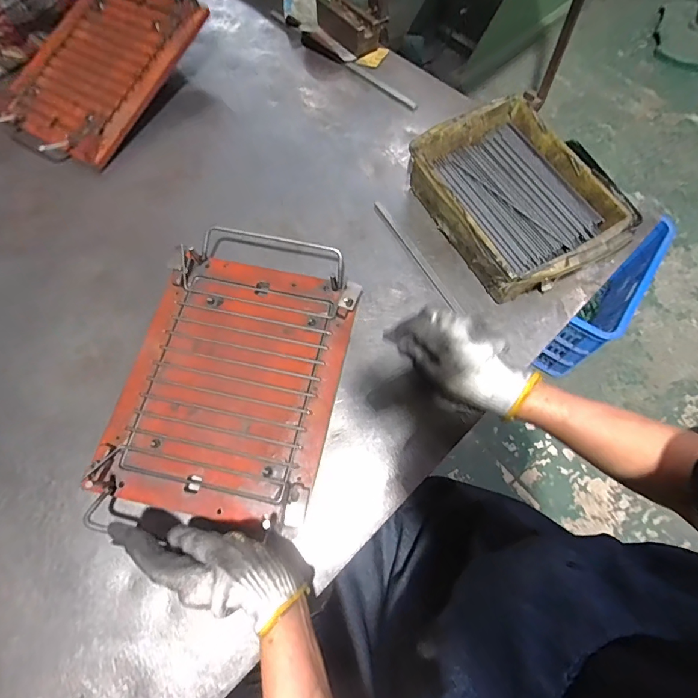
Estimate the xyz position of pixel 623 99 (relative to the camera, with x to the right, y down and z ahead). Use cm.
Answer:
(106.5, -96.9, 159.1)

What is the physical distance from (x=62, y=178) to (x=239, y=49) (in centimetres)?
36.9

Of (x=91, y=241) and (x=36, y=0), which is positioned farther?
(x=36, y=0)

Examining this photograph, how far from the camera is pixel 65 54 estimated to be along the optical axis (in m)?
0.702

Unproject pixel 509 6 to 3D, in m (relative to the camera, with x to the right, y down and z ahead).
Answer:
(0.613, -1.308, 1.578)

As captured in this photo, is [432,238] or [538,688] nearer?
[538,688]

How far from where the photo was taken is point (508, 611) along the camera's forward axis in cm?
28.2

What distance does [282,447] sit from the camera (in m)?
0.473

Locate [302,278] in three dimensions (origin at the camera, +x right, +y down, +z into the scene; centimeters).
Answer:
(-5.9, -9.1, 54.4)

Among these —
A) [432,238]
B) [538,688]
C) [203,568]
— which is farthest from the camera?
[432,238]

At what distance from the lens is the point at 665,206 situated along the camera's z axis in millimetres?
1310

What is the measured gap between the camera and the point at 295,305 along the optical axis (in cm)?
53.2

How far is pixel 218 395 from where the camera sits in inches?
19.62

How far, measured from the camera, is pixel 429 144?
55.0 centimetres

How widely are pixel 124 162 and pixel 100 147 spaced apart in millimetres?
36

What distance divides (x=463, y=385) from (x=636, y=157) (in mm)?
1625

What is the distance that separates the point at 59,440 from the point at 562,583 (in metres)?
0.529

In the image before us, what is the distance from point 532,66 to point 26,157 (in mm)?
1867

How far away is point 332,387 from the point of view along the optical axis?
0.498 m

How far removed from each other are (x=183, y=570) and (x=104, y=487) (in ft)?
0.471

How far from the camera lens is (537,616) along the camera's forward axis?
0.262 meters

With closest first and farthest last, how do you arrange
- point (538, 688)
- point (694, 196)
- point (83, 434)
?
1. point (538, 688)
2. point (83, 434)
3. point (694, 196)

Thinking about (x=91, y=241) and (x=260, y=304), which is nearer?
(x=260, y=304)
